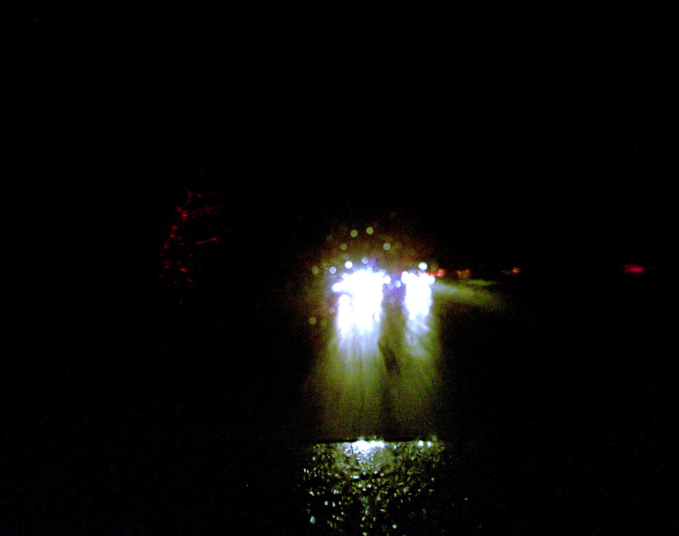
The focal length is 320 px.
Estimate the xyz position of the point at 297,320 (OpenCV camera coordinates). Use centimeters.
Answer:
(-160, 199, 1227)

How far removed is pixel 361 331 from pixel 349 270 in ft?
65.4

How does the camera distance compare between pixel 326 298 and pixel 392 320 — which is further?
pixel 326 298

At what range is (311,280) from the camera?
4846 centimetres

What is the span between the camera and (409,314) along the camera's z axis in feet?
41.3

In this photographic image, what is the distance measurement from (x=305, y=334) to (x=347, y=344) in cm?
194

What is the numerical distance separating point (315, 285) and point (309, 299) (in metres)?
20.6

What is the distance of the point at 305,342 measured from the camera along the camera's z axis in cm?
811

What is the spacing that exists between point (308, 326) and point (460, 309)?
22.8 ft

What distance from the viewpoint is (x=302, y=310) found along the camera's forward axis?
15.6 m

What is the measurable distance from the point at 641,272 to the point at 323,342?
2657cm

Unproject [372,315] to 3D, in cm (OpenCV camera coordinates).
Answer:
(132, 189, 1257)

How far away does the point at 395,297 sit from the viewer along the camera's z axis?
830 inches

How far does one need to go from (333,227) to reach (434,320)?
144ft

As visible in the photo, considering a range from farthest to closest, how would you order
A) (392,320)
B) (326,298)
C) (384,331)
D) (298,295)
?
(298,295)
(326,298)
(392,320)
(384,331)

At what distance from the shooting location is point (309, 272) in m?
47.7

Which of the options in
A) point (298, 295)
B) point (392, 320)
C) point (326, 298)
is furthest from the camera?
point (298, 295)

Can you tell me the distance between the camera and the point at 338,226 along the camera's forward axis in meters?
52.3

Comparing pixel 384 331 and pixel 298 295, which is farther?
pixel 298 295

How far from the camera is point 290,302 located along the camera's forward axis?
20.4 metres

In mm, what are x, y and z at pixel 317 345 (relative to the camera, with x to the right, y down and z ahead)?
(-531, 1869, 7690)

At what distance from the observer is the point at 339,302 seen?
1911 cm
